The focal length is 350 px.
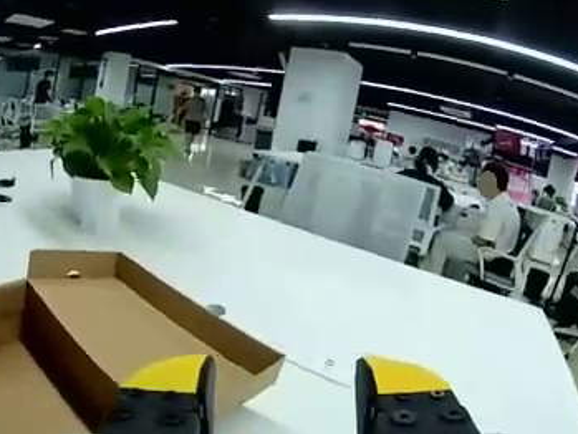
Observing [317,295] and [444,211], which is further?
[444,211]

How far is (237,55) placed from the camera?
4.73 metres

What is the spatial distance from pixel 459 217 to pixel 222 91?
3.85m

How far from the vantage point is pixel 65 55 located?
4.32 m

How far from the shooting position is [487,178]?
2.47 metres

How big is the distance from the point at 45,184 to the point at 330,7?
3378 mm

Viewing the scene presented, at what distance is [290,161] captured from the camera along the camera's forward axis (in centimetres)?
390.0

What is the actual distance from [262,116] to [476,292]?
4676 millimetres

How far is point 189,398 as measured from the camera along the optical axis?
0.265ft

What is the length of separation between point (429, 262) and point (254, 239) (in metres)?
2.23

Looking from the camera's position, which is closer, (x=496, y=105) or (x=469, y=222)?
(x=469, y=222)

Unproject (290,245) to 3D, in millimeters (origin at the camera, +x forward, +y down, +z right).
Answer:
(975, 81, 5)

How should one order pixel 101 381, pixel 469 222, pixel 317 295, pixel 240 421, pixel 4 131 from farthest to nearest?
pixel 4 131
pixel 469 222
pixel 317 295
pixel 240 421
pixel 101 381

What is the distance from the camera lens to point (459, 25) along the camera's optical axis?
9.409ft

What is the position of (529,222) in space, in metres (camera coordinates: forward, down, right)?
(2.379, 0.070, 1.974)

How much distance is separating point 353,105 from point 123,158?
16.340 feet

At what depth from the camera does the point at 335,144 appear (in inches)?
209.45

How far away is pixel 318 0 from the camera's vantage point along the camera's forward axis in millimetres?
3170

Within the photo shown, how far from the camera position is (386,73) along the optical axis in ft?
16.23

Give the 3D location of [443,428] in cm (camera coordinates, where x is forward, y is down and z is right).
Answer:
(6.6, 5.0, 3.7)

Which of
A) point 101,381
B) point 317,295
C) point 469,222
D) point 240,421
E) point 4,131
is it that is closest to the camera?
point 101,381

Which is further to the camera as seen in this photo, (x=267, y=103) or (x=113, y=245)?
(x=267, y=103)

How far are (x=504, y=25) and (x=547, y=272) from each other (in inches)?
97.89
